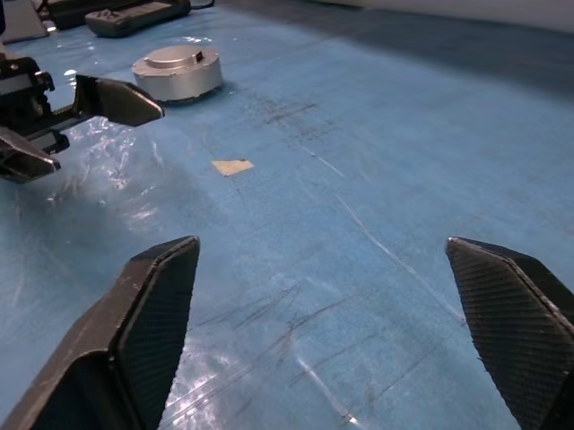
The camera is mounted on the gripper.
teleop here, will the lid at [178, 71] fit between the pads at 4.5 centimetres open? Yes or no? no
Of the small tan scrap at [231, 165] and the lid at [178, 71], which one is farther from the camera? the lid
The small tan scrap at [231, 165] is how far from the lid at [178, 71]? approximately 0.152 metres
